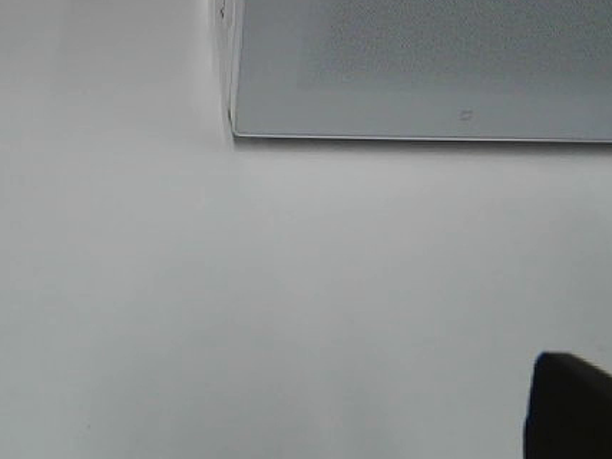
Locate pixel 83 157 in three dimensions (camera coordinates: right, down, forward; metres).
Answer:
(-0.141, -0.046, 0.439)

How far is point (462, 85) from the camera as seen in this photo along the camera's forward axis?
43.3 centimetres

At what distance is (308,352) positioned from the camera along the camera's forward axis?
0.363 metres

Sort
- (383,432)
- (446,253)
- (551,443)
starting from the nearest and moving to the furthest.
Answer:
(551,443), (383,432), (446,253)

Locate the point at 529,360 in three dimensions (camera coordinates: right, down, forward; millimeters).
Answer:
(113, 67, 373)

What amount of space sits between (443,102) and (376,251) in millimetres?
107

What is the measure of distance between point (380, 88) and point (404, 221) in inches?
3.19

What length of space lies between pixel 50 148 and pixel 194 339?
171 mm

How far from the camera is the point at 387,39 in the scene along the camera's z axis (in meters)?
0.402

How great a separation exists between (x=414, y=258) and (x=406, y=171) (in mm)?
72

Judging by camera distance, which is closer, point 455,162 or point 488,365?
point 488,365

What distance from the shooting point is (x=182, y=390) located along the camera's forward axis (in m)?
0.340

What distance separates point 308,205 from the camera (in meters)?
0.426

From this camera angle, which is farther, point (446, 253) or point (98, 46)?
point (98, 46)

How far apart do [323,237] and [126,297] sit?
116mm

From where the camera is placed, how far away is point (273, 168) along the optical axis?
44.4cm

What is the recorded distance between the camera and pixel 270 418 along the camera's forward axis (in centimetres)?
33.6

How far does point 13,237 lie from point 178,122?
5.35 inches

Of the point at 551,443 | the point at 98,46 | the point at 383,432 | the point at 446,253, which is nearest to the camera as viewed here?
the point at 551,443

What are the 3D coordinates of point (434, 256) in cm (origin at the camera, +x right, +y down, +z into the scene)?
(7.3, 1.5, 41.3)

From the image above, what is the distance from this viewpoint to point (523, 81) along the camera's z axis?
0.435 m

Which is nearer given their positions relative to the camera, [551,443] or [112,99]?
[551,443]

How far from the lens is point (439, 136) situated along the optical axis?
0.463 meters
